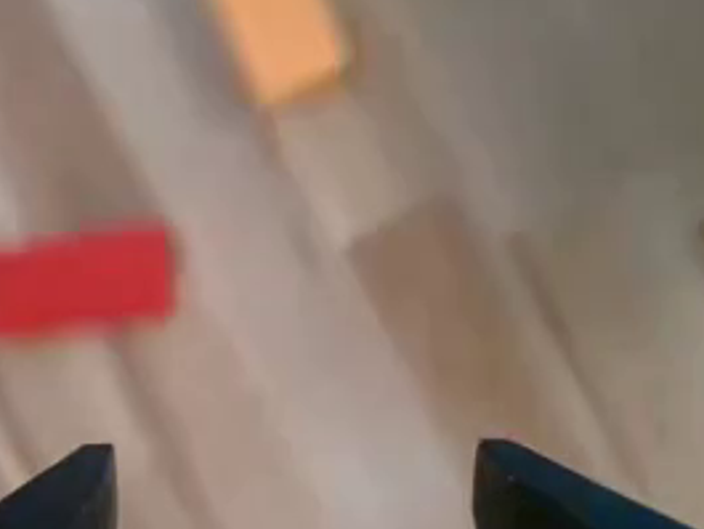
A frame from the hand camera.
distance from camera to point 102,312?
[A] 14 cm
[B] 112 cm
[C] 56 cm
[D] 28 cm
[D]
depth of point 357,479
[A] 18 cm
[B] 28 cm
[B]
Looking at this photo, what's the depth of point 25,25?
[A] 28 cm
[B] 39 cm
[A]
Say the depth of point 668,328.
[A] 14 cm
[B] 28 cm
[B]
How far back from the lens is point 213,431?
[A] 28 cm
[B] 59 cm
[A]
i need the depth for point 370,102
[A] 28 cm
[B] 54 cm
[A]
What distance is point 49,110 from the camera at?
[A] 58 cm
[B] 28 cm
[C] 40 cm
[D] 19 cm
[B]
